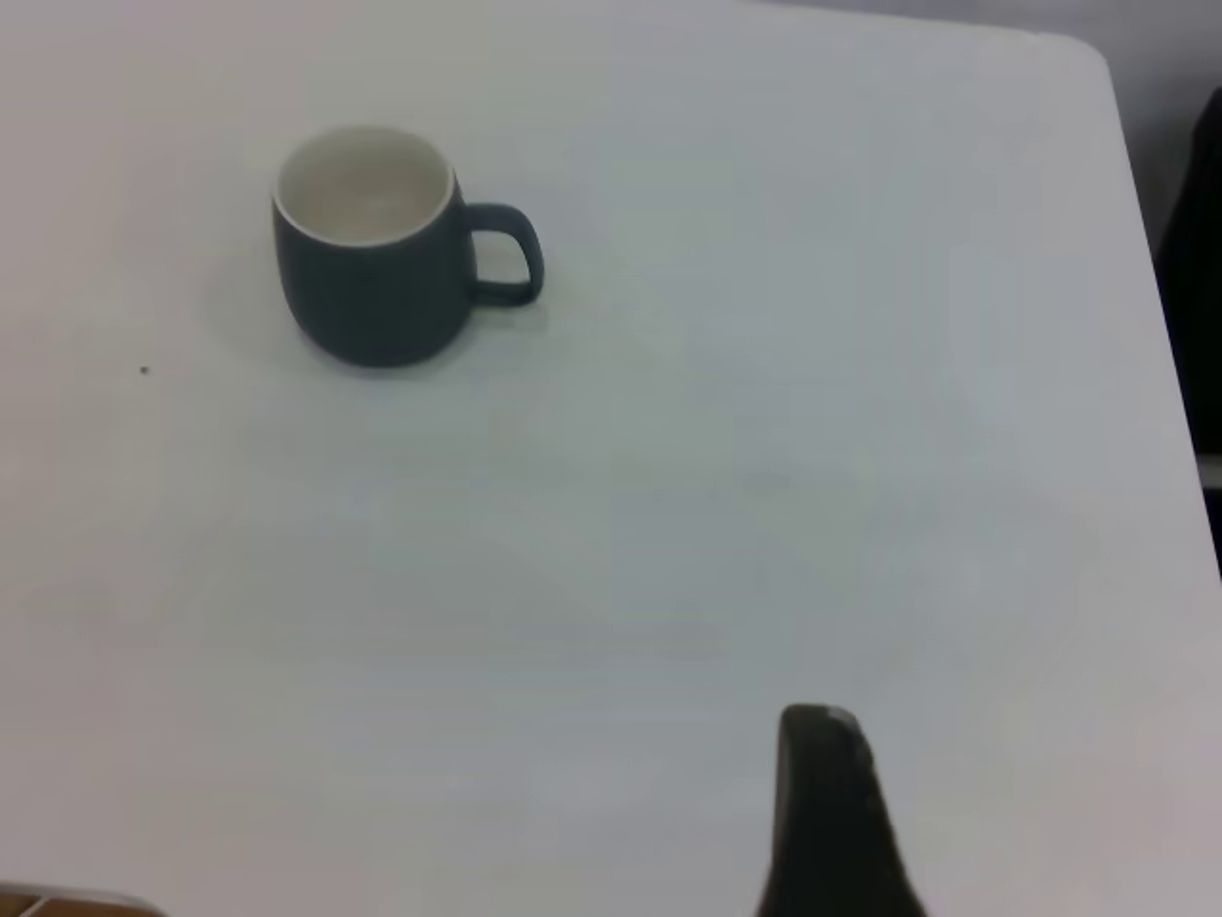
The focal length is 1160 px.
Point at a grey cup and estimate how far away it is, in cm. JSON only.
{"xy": [371, 251], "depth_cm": 51.2}
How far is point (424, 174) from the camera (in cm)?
55.4
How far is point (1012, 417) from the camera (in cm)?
58.6
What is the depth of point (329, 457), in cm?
56.3
